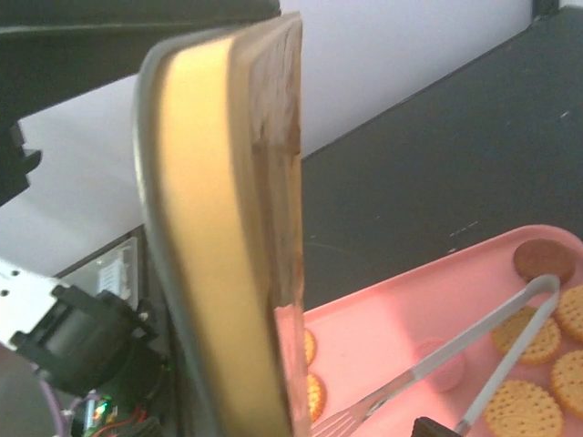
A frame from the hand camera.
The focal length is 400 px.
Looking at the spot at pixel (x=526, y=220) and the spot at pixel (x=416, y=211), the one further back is the spot at pixel (x=416, y=211).
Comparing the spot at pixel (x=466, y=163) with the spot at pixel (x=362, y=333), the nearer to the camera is the spot at pixel (x=362, y=333).
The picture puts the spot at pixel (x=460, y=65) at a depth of sixty-nine centimetres.
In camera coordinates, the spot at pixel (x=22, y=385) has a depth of fifty-one centimetres.
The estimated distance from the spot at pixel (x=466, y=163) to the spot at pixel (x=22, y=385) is sixty-three centimetres.
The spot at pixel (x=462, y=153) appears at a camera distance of forty-nine centimetres.
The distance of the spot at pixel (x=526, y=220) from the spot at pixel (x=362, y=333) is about nineteen centimetres.
